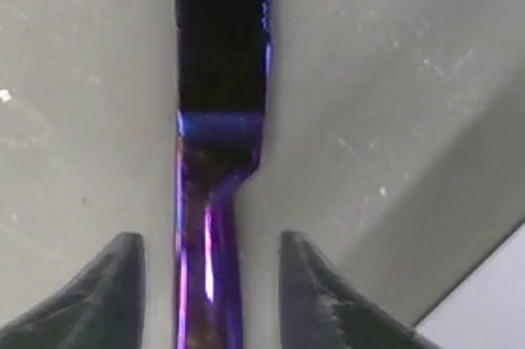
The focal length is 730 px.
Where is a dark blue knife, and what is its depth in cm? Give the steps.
Position in the image: (221, 30)
Edge pixels: (179, 100), (267, 100)
Size in the image = 267 - 179 = 88 px
Actual size ≈ 1.9 cm
Depth = focal length · actual size / size in the image = 730 · 1.9 / 88 = 15.8 cm
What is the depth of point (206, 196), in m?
0.166
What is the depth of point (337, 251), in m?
0.173
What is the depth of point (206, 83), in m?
0.155
